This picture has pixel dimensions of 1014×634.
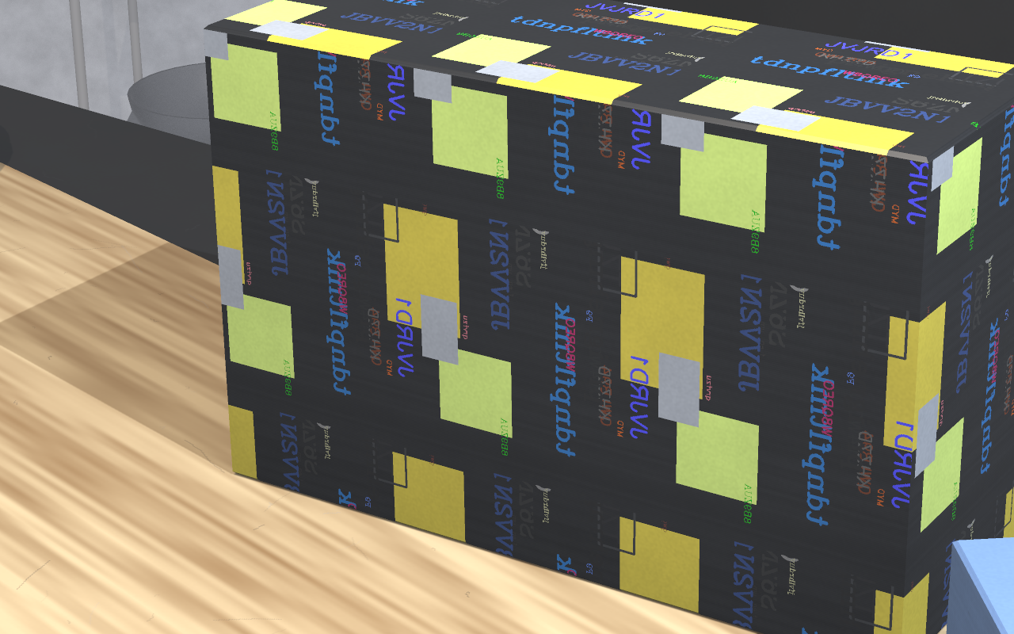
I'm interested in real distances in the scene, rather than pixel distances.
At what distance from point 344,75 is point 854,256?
0.375 ft

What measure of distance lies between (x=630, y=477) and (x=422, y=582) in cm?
5.0

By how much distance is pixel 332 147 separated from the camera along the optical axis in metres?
0.49

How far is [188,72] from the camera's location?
2.61 meters

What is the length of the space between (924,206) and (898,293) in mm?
18

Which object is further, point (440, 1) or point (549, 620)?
point (440, 1)

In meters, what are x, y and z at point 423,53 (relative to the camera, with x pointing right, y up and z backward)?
(-0.017, 0.052, -0.480)

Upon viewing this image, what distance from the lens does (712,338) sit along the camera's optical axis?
0.46m

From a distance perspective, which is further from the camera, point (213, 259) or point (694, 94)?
point (213, 259)

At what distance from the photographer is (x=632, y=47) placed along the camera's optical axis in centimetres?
48.2

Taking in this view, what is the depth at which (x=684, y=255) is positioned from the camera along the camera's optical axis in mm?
454

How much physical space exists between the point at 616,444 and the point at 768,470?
34 millimetres

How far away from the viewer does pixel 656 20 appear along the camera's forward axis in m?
0.50

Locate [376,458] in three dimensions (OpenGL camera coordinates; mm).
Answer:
(-28, -30, -516)

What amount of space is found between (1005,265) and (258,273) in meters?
0.16

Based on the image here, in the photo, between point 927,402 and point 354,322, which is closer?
point 927,402

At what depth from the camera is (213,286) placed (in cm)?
64.5

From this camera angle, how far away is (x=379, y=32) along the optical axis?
495 mm

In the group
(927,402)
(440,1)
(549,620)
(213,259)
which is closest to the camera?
(927,402)

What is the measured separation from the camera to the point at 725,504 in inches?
18.44

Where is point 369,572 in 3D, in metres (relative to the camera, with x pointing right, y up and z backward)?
(-0.028, -0.053, -0.500)

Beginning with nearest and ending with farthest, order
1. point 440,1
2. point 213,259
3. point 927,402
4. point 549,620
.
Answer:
point 927,402, point 549,620, point 440,1, point 213,259
